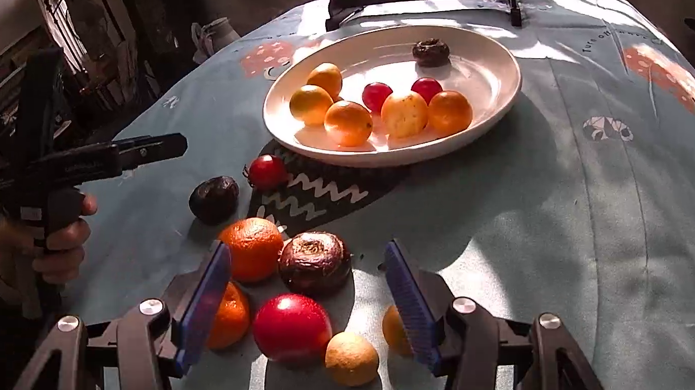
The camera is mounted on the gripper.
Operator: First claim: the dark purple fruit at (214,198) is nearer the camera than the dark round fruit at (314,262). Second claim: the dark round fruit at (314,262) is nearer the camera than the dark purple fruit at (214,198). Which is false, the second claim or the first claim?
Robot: the first claim
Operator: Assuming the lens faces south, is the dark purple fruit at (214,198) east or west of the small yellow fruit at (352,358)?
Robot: east
